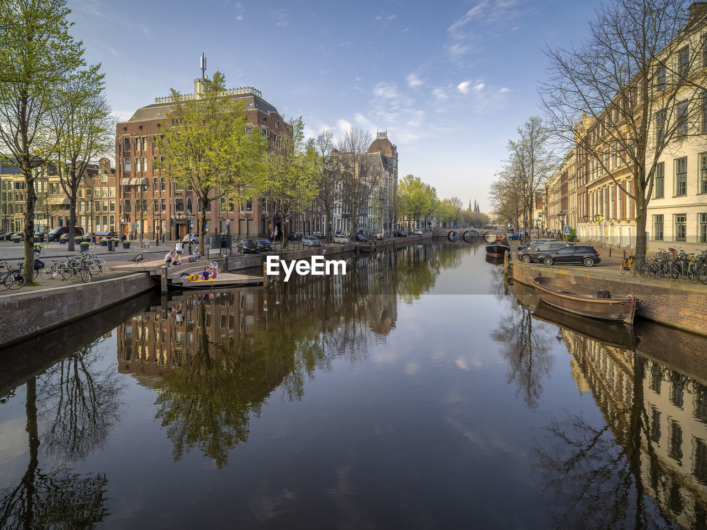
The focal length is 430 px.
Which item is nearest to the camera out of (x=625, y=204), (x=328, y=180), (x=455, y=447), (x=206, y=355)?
(x=455, y=447)

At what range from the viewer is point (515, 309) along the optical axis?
23422 mm

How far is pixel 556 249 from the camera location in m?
36.3

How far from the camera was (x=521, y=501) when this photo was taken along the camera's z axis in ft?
21.5

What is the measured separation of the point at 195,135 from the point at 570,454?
3308cm

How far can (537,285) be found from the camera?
24031mm

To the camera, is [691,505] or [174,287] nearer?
[691,505]

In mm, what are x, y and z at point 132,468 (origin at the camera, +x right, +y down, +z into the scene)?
(-3844, 3537, 7473)

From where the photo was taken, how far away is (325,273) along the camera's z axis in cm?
3975

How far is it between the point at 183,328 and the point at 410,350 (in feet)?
31.0

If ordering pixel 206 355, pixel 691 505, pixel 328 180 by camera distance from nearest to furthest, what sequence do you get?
pixel 691 505, pixel 206 355, pixel 328 180

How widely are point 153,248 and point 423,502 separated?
49803mm

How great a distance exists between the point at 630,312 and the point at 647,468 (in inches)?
503

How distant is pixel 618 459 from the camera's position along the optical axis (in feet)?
25.8

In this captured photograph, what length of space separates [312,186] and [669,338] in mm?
40219

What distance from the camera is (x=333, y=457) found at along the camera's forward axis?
780cm

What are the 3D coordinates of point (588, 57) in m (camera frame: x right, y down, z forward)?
(12.49, -11.05, 22.84)

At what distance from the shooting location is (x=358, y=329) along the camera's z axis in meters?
18.0

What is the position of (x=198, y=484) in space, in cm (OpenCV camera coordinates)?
(-251, 356, 697)

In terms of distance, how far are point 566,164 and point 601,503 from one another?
8240 centimetres

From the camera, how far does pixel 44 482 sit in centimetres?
698

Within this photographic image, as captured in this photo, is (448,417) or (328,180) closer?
(448,417)

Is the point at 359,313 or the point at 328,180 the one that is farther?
the point at 328,180
